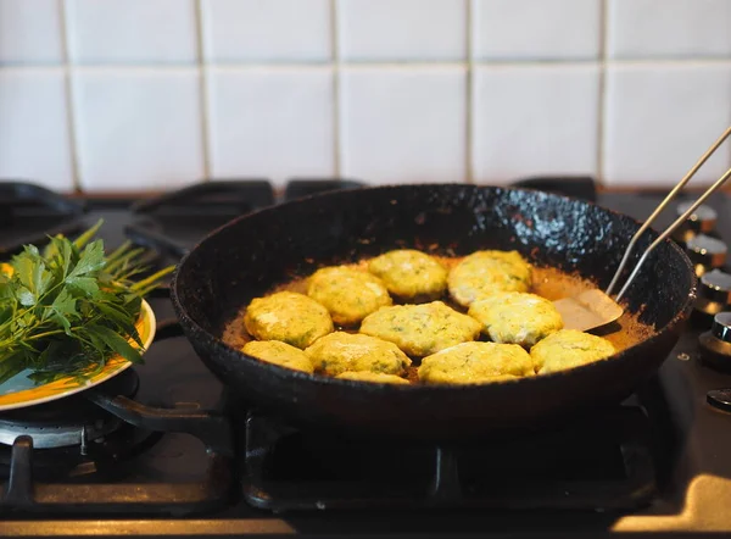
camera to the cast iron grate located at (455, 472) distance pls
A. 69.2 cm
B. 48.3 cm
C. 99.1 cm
A.
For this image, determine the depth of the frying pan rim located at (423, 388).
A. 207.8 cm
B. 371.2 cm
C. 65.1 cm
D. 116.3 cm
C.
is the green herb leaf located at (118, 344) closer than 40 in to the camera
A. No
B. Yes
B.
